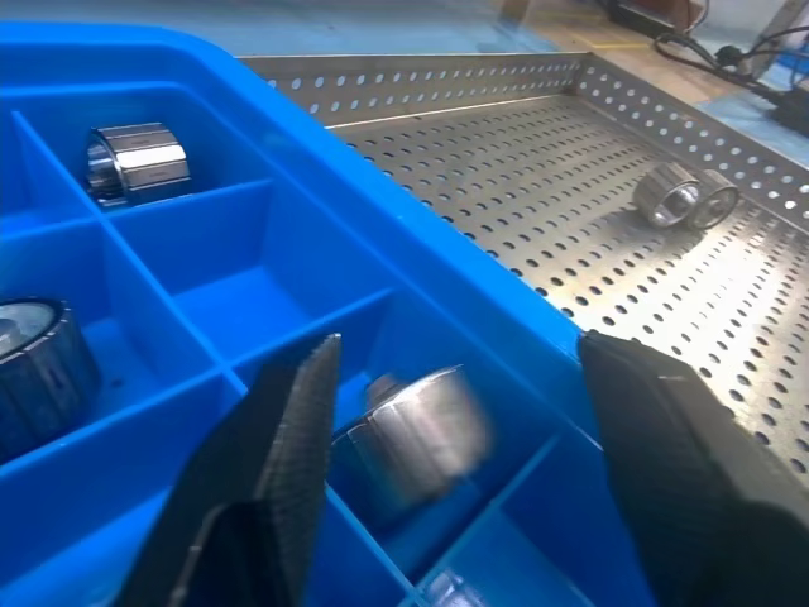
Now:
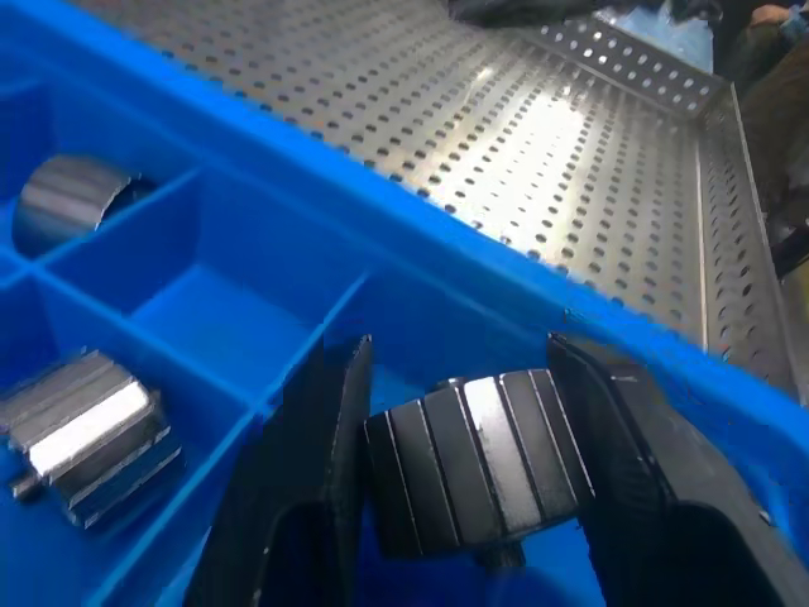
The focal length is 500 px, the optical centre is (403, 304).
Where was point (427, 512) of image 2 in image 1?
moved
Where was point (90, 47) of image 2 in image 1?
[474, 288]
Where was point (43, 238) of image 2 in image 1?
[383, 503]
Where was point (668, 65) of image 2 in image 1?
out of view
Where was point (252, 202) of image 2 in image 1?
hidden
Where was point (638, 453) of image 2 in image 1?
on the gripper
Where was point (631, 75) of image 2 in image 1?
out of view
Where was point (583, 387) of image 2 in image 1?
on the gripper
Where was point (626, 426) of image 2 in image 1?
on the gripper
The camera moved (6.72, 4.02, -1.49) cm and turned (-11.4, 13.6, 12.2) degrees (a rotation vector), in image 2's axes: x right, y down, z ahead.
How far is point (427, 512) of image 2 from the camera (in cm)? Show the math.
In image 1: it moved, so can't triangulate
Depth by eye ≈ 7.8 cm
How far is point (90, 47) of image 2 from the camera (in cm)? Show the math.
In image 1: (474, 288)
Lens distortion: small
With the camera's turn undone = (474, 288) rotated by (11.4, -13.6, -12.2) degrees = (340, 185)
Disparity in x = 340 - 90 = 250 px
Pixels from centre = 340 - 403 = -63 px
Depth = (focal length × move right - pixels from centre × move ahead) / disparity = (500 × 6.72 - (-63) × (-1.49)) / 250 = (3360 - 93.87) / 250 = 3266.13 / 250 = 13.1 cm
